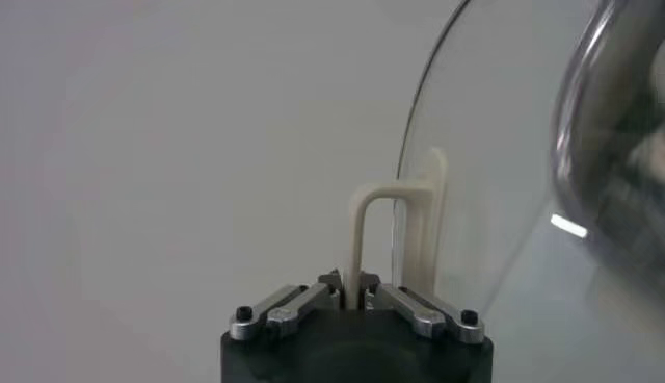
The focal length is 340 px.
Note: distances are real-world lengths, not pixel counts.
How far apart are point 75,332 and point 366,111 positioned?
597 mm

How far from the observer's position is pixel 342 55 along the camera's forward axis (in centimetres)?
50.4

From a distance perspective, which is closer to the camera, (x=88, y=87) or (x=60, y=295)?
(x=88, y=87)

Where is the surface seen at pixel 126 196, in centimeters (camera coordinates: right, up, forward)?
(-32.6, -0.5, 53.2)

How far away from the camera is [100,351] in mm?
564

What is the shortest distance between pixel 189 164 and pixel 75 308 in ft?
1.004

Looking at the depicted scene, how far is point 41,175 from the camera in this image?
1.736ft

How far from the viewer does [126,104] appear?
0.518 m

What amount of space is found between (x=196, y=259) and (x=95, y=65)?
33.0cm

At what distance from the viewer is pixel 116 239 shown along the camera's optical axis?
0.540m

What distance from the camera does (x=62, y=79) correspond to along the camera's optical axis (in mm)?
513

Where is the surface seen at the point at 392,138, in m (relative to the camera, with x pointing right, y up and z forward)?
(0.091, 0.084, 0.534)

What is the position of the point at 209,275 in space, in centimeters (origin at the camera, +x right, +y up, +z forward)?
(-20.1, -13.2, 54.9)

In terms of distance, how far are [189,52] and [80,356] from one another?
1.729 feet

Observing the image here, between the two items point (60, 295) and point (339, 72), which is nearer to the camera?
point (339, 72)

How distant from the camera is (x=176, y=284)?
1.804 ft

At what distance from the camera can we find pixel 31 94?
0.519 metres

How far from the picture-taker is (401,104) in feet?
1.714

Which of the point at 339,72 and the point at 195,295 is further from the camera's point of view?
the point at 195,295

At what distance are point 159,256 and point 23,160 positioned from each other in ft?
0.839

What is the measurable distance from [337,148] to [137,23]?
13.44 inches
